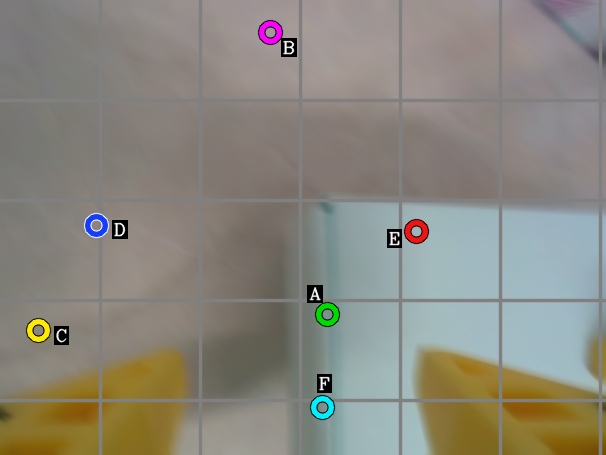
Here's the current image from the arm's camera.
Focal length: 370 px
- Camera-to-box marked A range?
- About 12.8 cm.
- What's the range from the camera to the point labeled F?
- About 12.2 cm.
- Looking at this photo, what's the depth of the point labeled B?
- About 20.7 cm.
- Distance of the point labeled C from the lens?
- About 13.3 cm.
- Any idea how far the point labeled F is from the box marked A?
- About 3.0 cm.
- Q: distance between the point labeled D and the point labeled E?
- About 12.6 cm.
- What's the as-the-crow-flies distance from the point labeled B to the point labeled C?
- About 18.2 cm.
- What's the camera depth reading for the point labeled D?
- About 14.7 cm.
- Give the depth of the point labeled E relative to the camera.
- About 14.3 cm.
